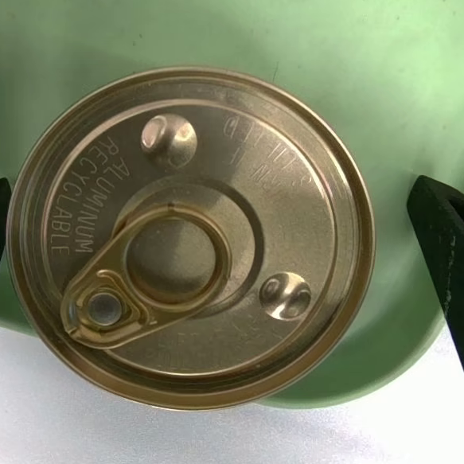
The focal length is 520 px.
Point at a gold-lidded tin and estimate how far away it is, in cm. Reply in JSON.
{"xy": [192, 224], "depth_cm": 10.3}
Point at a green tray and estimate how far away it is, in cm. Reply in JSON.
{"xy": [429, 32], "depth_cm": 11.8}
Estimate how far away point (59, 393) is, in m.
0.15
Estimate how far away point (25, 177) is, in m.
0.10
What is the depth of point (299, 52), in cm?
12.1
